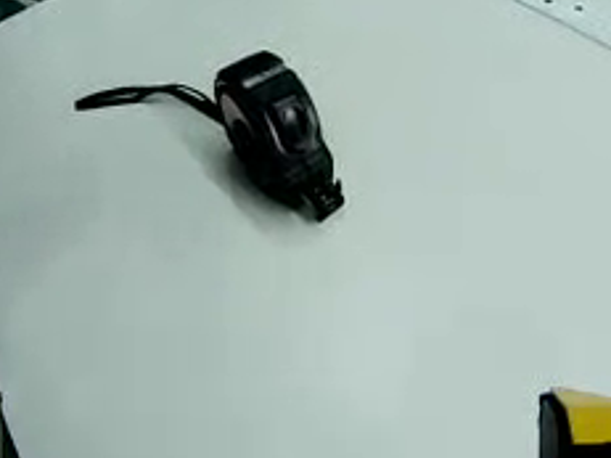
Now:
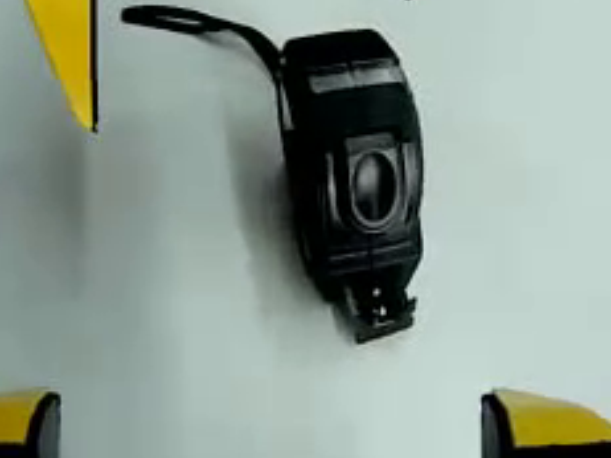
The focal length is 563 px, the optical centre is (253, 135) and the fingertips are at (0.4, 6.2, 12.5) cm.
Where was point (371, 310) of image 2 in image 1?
[319, 200]
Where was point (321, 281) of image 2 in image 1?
[282, 197]
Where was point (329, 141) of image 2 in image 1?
[263, 107]
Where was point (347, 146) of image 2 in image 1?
[274, 106]
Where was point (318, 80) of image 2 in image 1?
[246, 81]
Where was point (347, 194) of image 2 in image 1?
[283, 132]
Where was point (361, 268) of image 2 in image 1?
[303, 177]
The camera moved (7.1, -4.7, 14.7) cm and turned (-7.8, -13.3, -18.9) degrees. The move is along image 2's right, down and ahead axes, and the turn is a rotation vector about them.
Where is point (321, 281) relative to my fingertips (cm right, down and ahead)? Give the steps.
In image 1: (282, 197)
Lens distortion: small
Without the rotation = (282, 197) rotated by (7.8, 13.3, 18.9) degrees = (404, 150)
Disparity in y = 150 - 281 = -131 px
Pixels from centre = 150 - 135 = 15 px
Depth = (focal length · move down - pixels from centre · move ahead) / disparity = (563 · (-4.7) - 15 · 14.7) / (-131) = (-2646.1 - 220.5) / (-131) = -2866.6 / (-131) = 21.9 cm
Right of the camera ≈ 2.7 cm
Down from the camera ≈ 5.9 cm
From the fingertips = (right, down, depth) - fingertips = (2.7, 5.9, 21.9) - (0.4, 6.2, 12.5) = (2.3, -0.3, 9.4) cm
Between the fingers? no
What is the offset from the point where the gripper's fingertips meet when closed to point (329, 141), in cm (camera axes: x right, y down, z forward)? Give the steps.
In image 1: (263, 107)
Lens distortion: small
Without the rotation = (263, 107) rotated by (7.8, 13.3, 18.9) degrees = (418, 55)
Disparity in x = 418 - 329 = 89 px
Pixels from centre = 418 - 253 = 165 px
Depth = (focal length · move right - pixels from centre · move ahead) / disparity = (563 · 7.1 - 165 · 14.7) / 89 = (3997.3 - 2425.5) / 89 = 1571.8 / 89 = 17.7 cm
Right of the camera = (x - centre x) · depth / focal length = (329 - 253) · 17.7 / 563 = 2.4 cm
Down from the camera = (y - centre y) · depth / focal length = (141 - 135) · 17.7 / 563 = 0.2 cm
From the fingertips = (right, down, depth) - fingertips = (2.4, 0.2, 17.7) - (0.4, 6.2, 12.5) = (2.0, -6.0, 5.2) cm
Between the fingers? no
